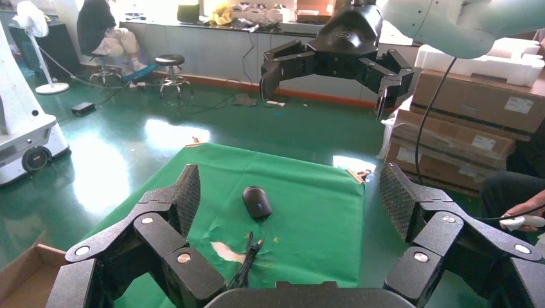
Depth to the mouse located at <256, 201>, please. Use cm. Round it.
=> roughly 72 cm
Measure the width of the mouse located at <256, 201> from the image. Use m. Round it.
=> roughly 0.06 m
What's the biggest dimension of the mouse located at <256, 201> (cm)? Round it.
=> roughly 10 cm
